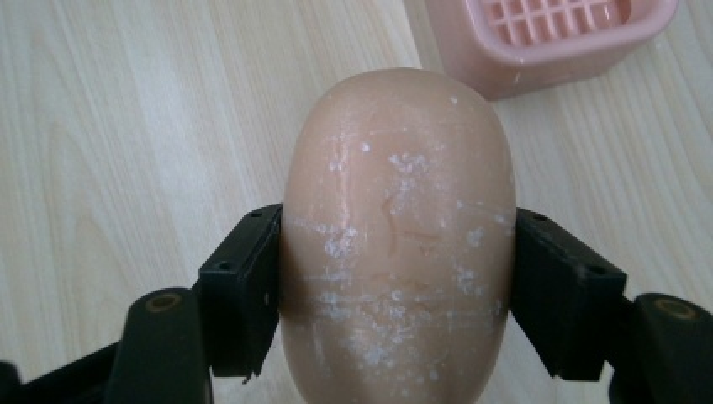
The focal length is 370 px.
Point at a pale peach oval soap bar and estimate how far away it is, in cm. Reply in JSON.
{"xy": [397, 241], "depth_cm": 6.8}
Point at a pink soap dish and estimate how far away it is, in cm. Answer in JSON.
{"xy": [518, 46], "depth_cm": 14.0}
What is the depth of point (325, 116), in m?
0.076
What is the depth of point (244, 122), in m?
0.165
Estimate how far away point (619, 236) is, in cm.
16.6
